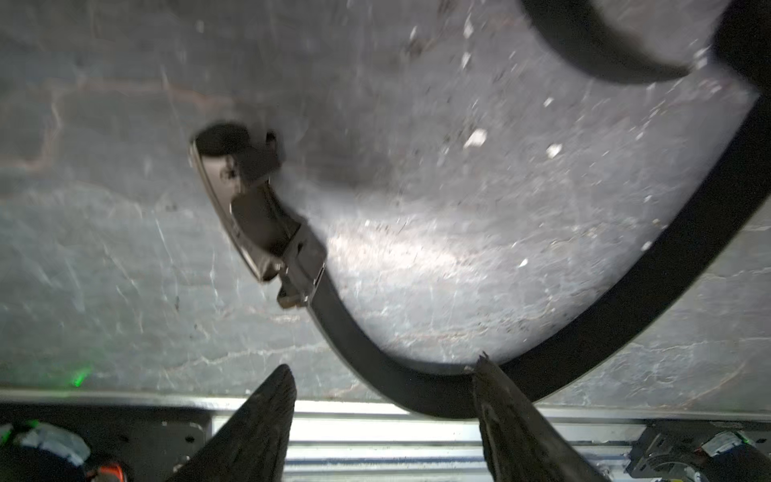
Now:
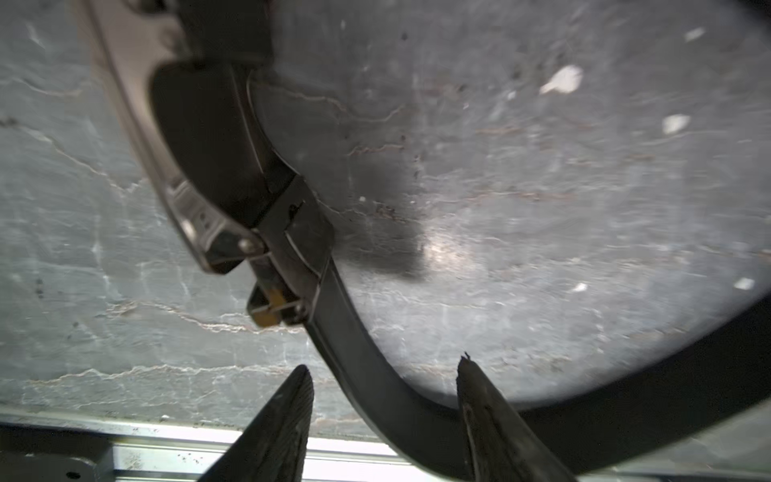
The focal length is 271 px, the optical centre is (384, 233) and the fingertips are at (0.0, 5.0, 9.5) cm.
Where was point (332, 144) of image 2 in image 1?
[346, 193]
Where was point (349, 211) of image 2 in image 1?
[360, 231]
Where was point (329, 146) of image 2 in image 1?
[344, 195]
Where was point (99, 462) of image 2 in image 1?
[205, 429]
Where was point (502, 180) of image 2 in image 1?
[453, 199]
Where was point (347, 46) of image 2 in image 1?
[349, 141]
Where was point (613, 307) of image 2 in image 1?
[553, 275]
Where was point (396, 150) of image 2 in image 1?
[383, 191]
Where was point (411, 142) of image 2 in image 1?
[392, 186]
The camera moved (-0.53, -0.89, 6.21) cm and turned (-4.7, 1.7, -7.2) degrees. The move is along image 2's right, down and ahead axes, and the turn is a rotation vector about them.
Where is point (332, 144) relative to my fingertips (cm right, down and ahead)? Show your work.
Match in image 1: (346, 193)
Lens distortion: small
Corrected for the turn = (346, 193) rotated by (4.7, -1.7, 7.2) degrees = (344, 165)
Shift in y = 165 - 144 = 21 px
Pixels from centre = 165 - 233 = -68 px
Depth = (focal length * move down - pixels from centre * move ahead) / shift = (271 * (-0.89) - (-68) * 6.21) / 21 = (-241.19 - (-422.28)) / 21 = 181.09 / 21 = 8.6 cm
Right of the camera ~ -1.7 cm
Down from the camera ~ -2.6 cm
Offset = (right, down, depth) - fingertips = (-1.7, -2.6, 8.6) - (0.0, 5.0, 9.5) = (-1.7, -7.6, -0.9) cm
Would the fingertips close on that exact spot? no
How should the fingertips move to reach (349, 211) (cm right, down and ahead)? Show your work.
Match in image 1: (360, 231)
Lens distortion: small
Corrected for the turn = (360, 231) rotated by (4.7, -1.7, 7.2) degrees = (354, 205)
Shift in y = 205 - 211 = -6 px, too small to triangulate
Estimated depth ~ 10.2 cm
Right of the camera = (x - centre x) * depth / focal length = (349 - 384) * 10.2 / 271 = -1.3 cm
Down from the camera = (y - centre y) * depth / focal length = (211 - 233) * 10.2 / 271 = -0.8 cm
Offset = (right, down, depth) - fingertips = (-1.3, -0.8, 10.2) - (0.0, 5.0, 9.5) = (-1.3, -5.8, 0.7) cm
Would the fingertips close on that exact spot? no
